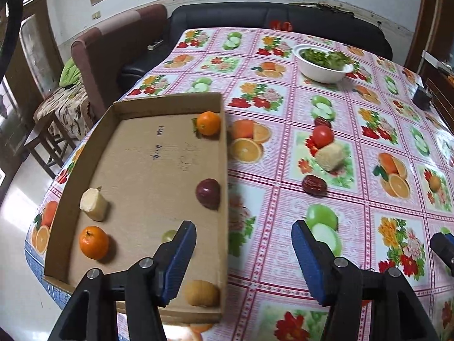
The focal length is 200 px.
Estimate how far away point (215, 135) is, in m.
0.278
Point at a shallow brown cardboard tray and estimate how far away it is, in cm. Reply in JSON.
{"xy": [223, 187], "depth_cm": 19.5}
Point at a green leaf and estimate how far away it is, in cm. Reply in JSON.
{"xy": [196, 130], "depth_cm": 26.6}
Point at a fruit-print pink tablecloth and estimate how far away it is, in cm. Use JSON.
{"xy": [278, 200], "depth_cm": 22.1}
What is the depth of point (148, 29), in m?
1.145
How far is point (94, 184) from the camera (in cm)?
21.6
